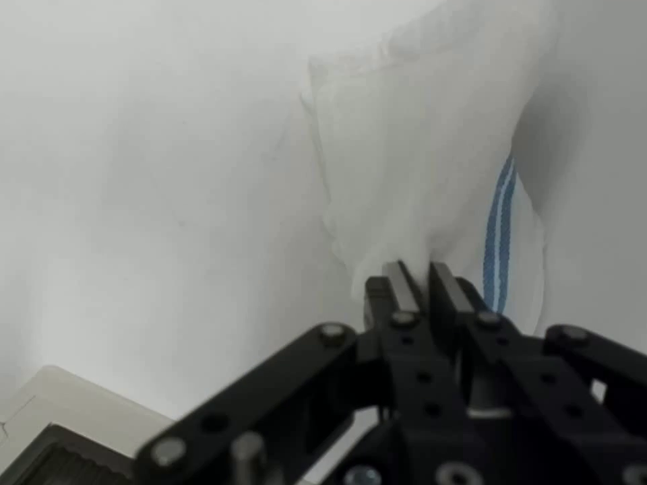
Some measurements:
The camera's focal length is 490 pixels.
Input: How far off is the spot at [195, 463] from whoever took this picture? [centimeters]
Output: 8.1 cm
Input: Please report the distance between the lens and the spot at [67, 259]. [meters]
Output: 0.374 m
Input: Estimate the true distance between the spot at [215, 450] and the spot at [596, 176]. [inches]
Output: 11.1 in
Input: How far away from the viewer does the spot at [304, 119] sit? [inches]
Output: 12.1 in
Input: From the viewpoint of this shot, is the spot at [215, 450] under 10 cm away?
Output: Yes
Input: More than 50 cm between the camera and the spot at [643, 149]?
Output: No
